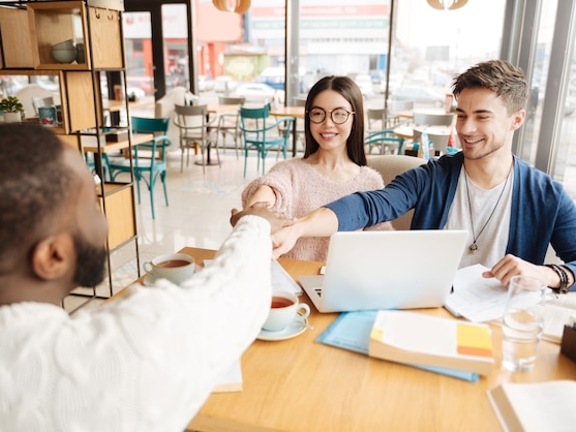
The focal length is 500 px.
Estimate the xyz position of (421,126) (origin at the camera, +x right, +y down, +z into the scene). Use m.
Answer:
(1.39, -0.93, 5.19)

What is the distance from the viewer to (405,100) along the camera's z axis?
7290 millimetres

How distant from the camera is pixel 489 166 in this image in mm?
1787

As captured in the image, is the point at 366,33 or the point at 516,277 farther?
the point at 366,33

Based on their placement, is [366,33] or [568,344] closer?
[568,344]

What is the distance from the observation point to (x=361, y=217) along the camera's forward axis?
175 cm

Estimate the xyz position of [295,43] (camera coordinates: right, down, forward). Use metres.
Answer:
(0.11, -2.62, 7.56)

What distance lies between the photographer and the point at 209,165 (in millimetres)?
7243

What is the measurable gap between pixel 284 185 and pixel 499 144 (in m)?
0.80

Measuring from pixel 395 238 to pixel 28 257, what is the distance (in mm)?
773

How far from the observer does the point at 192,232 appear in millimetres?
4360

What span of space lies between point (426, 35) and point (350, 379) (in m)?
6.93

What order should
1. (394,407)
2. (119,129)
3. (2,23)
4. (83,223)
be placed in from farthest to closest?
1. (119,129)
2. (2,23)
3. (394,407)
4. (83,223)

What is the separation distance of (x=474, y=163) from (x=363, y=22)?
20.3 ft

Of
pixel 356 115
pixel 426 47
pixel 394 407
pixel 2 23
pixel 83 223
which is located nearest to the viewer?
pixel 83 223

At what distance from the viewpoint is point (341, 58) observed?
301 inches

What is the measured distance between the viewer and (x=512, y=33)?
19.7 ft

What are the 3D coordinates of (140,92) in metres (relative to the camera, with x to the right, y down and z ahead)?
(-2.40, -2.01, 8.06)

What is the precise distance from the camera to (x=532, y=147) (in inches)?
180

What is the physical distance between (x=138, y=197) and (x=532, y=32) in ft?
14.7

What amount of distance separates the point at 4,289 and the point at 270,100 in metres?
7.80

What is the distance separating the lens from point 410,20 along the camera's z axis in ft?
23.1

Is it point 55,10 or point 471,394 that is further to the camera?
point 55,10
